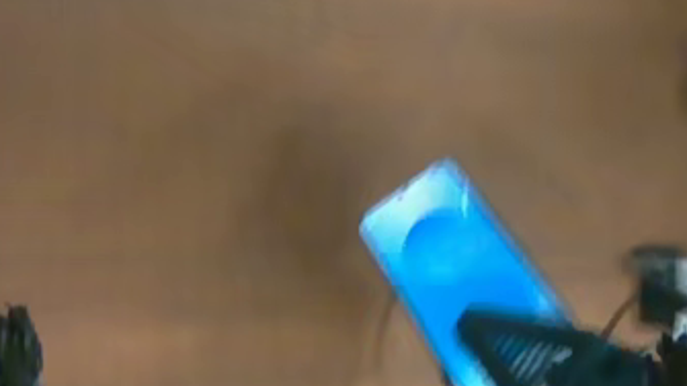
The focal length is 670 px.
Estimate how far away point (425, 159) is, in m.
0.544
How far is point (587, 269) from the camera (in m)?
0.557
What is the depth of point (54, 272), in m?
0.426
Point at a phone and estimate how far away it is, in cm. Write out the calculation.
Location: (452, 261)
Endpoints: (419, 329), (526, 260)
Apparent size = sqrt((526 - 419)**2 + (329 - 260)**2) = 127 px
Actual size ~ 7.5 cm
Depth = focal length * actual size / apparent size = 670 * 7.5 / 127 = 39.6 cm
